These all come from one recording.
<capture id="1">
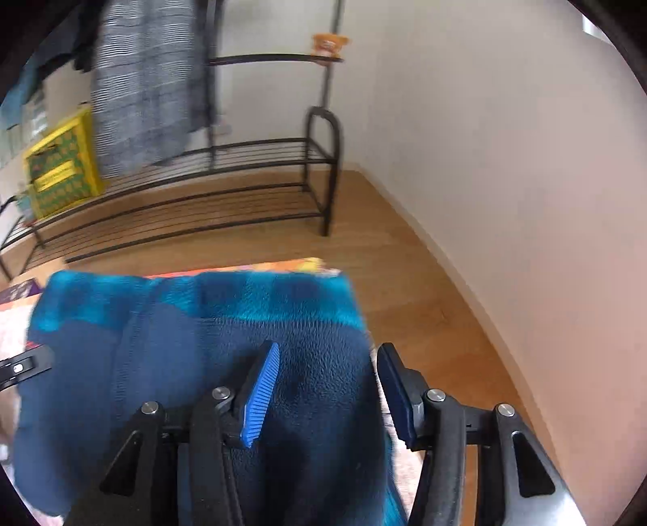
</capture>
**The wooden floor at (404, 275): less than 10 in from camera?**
No

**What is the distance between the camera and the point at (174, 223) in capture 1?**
29.4 in

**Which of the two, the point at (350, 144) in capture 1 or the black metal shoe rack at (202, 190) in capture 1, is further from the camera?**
The point at (350, 144) in capture 1

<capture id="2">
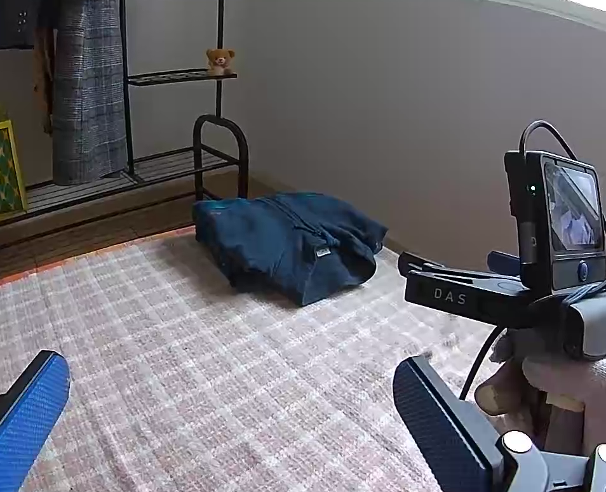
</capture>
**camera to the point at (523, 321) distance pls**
7.0 in

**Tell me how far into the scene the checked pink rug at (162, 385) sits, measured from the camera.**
16.0 in

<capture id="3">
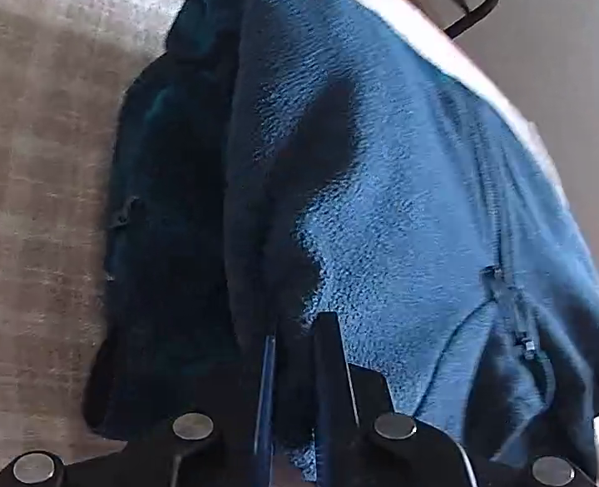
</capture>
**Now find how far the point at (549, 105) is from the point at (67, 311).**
61.0 in

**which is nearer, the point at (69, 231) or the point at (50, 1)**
The point at (69, 231)

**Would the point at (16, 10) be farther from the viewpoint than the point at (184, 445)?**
Yes

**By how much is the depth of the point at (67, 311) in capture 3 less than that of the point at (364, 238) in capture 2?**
19.4 in

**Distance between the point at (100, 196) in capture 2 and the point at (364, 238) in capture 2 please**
31.4 in

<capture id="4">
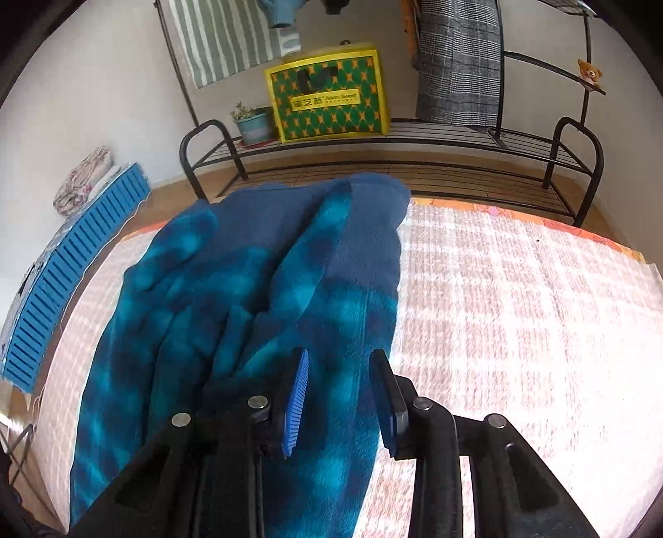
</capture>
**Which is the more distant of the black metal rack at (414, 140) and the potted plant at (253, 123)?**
The potted plant

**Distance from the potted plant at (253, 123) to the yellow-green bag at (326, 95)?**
11.9 in

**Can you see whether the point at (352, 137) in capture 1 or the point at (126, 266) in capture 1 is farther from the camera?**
The point at (352, 137) in capture 1

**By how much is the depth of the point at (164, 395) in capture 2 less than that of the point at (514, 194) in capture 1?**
3.5 in

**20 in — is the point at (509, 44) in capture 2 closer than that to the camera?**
No

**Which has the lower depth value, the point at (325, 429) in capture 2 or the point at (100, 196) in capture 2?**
The point at (325, 429) in capture 2

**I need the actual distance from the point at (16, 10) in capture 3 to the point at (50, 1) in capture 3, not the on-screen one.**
0.9 in

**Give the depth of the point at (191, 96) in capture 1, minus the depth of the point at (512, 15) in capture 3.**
-42.7 in

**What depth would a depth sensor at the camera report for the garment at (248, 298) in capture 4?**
8.8 in

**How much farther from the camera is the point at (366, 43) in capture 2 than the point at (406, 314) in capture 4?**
39.6 in

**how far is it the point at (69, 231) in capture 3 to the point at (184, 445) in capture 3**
6.1 in

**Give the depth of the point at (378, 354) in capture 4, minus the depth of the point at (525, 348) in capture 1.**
-15.9 in

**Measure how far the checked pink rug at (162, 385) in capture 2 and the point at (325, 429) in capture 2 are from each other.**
7.5 in

